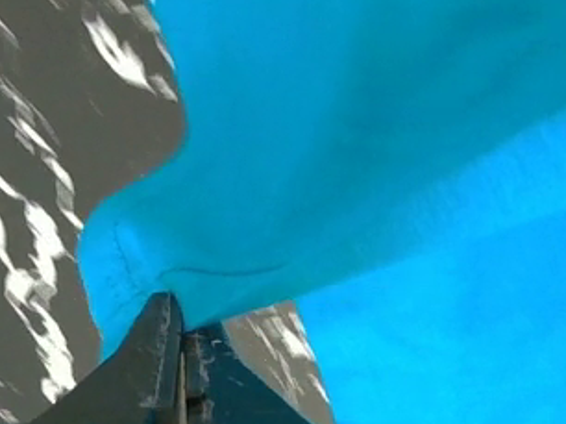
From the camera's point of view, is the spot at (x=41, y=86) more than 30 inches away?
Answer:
Nope
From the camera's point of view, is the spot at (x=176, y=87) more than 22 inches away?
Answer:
Nope
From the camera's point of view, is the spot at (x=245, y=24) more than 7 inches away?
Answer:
Yep
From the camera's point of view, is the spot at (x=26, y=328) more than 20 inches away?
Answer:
Nope
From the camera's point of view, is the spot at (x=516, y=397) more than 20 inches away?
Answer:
Nope
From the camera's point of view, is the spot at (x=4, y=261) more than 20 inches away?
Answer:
Nope
